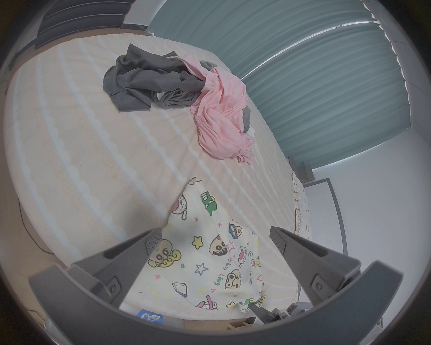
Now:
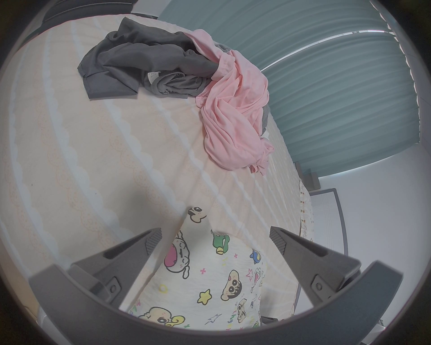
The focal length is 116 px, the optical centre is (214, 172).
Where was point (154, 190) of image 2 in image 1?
[167, 169]
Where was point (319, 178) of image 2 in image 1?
[313, 170]
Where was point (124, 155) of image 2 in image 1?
[147, 148]
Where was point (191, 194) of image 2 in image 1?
[191, 173]
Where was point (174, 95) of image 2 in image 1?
[175, 106]
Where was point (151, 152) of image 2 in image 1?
[163, 146]
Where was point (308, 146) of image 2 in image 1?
[298, 140]
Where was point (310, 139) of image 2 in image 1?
[300, 133]
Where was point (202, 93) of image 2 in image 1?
[195, 103]
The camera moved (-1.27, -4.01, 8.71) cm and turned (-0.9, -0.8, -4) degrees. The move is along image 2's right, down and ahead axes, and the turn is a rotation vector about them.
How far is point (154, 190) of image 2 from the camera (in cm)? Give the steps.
Same point in image 1: (167, 169)
Lens distortion: too large to triangulate
Estimated depth ≈ 14.4 cm
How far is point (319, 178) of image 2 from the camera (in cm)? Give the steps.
Same point in image 1: (313, 170)
Lens distortion: too large to triangulate
Estimated depth ≈ 138.5 cm
